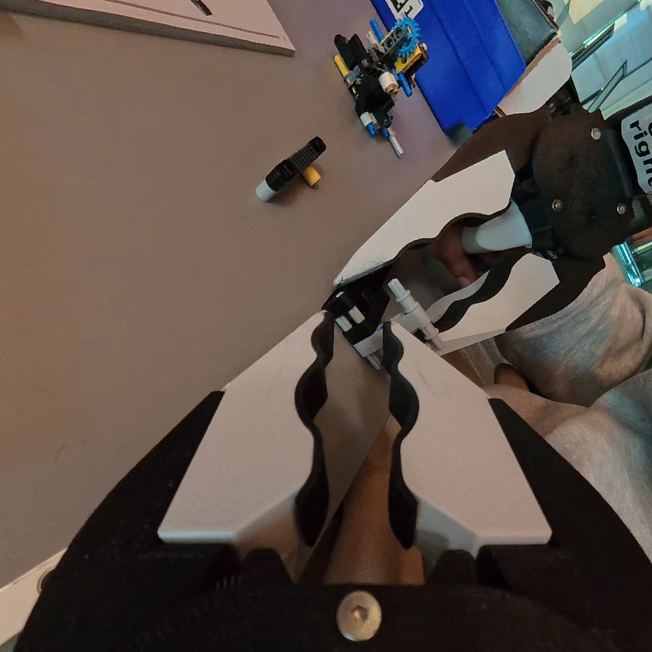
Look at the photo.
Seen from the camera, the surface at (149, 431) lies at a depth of 0.108 meters.
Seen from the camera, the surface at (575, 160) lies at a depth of 0.182 meters.
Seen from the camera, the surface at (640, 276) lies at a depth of 4.265 meters.
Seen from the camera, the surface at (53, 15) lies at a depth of 0.147 meters.
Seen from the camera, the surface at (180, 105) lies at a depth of 0.171 meters.
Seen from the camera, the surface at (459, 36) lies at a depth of 0.419 meters.
